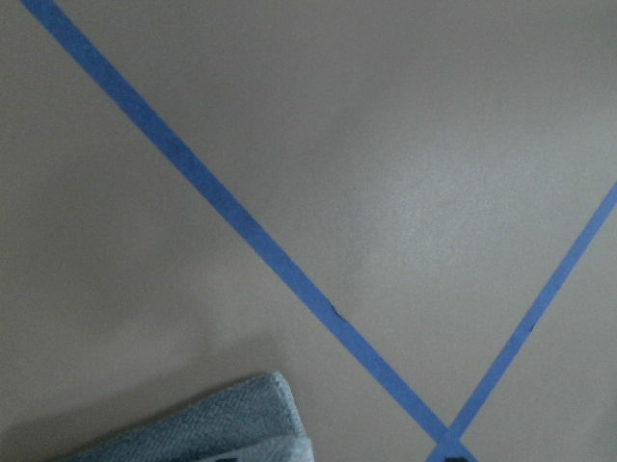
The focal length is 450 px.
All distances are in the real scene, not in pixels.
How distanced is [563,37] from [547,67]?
27mm

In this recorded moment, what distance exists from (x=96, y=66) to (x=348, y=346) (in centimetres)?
17.1

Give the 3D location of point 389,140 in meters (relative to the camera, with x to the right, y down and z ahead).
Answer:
(0.043, -0.049, 0.236)

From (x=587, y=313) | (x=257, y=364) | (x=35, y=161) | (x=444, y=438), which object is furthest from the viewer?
(x=587, y=313)

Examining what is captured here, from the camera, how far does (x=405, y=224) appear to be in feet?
0.78

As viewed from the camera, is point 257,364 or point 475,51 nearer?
point 257,364

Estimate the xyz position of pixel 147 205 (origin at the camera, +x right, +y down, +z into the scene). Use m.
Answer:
(-0.070, -0.012, 0.194)

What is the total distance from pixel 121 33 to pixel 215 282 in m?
0.12

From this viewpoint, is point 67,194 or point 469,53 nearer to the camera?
point 67,194

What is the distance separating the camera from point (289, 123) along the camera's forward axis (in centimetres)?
21.8

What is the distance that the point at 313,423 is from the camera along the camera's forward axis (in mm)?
215

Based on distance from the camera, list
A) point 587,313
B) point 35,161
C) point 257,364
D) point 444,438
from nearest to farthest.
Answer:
1. point 35,161
2. point 257,364
3. point 444,438
4. point 587,313

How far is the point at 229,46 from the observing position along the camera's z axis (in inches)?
8.22

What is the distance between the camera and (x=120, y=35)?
193mm

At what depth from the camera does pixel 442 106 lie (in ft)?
0.82

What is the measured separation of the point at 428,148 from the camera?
0.802 feet

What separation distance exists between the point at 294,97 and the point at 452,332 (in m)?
0.15

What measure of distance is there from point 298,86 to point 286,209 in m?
0.06

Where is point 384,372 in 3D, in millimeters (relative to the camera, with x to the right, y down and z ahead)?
(39, 71, 229)

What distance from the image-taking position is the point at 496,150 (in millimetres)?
261

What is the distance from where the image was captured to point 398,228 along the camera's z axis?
0.24 metres

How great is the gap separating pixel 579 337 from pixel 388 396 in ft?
0.45

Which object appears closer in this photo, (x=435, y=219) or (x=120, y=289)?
(x=120, y=289)
